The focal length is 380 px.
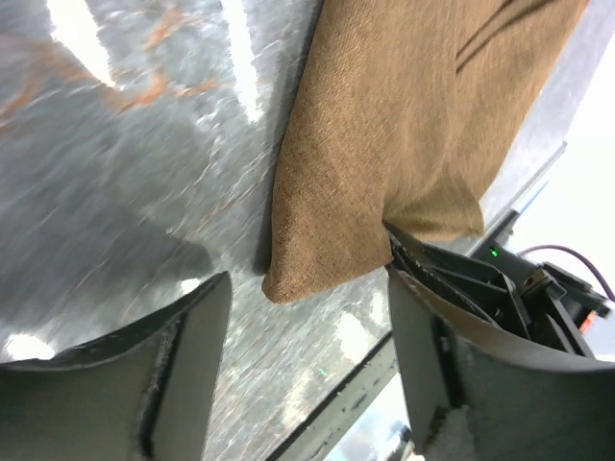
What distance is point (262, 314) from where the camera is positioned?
7.65 inches

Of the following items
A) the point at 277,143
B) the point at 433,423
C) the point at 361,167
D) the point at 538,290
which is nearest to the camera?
the point at 433,423

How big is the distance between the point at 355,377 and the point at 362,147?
10.86 inches

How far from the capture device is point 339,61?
0.135 meters

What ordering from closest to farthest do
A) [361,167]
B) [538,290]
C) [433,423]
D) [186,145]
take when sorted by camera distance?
[433,423] → [186,145] → [361,167] → [538,290]

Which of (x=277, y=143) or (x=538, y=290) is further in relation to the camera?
(x=538, y=290)

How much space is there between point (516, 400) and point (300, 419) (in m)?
0.292

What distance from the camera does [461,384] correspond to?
0.076 m

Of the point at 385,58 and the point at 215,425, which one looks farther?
the point at 215,425

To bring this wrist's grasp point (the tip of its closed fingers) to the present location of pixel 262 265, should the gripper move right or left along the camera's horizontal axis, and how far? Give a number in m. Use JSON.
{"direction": "left", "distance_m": 0.022}

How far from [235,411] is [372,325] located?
0.488 ft

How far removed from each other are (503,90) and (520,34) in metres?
0.034

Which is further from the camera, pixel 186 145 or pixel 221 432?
pixel 221 432

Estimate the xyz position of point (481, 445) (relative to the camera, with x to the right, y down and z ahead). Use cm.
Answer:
(3.2, 4.1, 7.1)

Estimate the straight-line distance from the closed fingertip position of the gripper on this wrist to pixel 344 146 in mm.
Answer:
56

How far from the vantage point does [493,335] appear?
0.083m

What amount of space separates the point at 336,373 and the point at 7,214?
284 mm

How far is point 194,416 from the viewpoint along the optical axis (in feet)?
0.339

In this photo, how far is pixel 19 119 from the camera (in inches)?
3.28

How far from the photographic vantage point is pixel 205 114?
0.381 ft

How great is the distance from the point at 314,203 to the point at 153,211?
0.216 ft

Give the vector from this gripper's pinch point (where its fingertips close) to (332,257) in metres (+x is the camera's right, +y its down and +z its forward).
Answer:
(0.011, -0.006, 0.031)

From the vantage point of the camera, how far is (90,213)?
0.105 meters

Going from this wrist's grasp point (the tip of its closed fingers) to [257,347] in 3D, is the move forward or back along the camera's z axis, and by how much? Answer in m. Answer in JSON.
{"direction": "forward", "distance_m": 0.057}

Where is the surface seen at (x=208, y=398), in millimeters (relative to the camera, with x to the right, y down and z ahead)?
(-33, 52, 116)

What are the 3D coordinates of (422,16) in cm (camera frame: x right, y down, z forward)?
(4.7, -9.3, 16.2)

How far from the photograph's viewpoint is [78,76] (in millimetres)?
87
